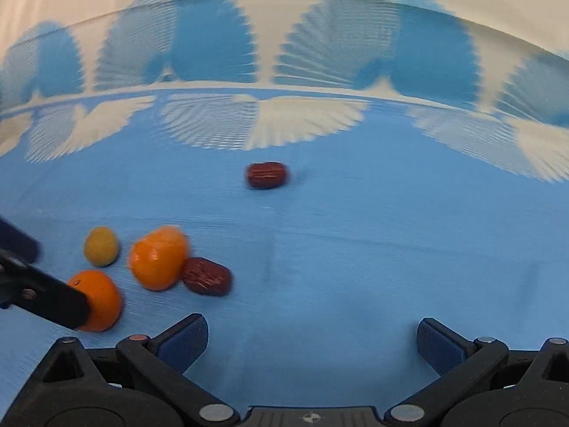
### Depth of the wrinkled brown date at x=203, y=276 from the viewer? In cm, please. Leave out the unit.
17.5

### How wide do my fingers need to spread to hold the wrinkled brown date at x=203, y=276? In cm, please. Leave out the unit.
2.0

